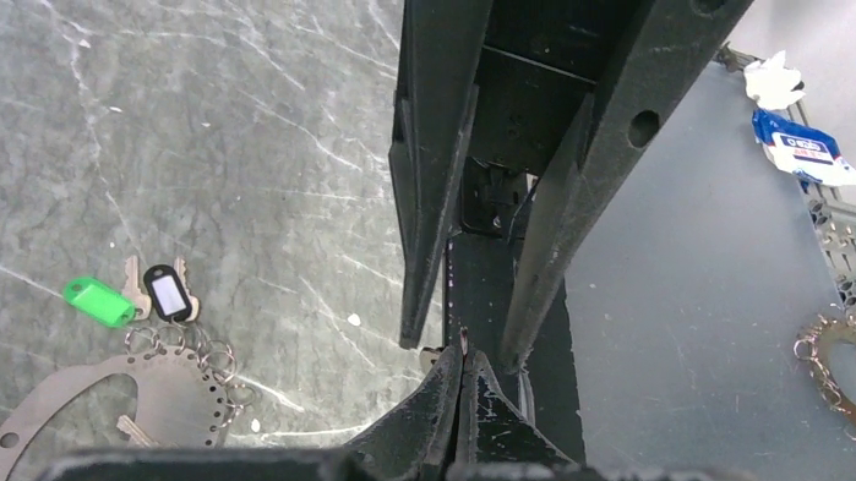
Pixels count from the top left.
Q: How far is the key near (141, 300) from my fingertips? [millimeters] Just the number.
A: 329
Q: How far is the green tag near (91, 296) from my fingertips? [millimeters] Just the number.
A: 343
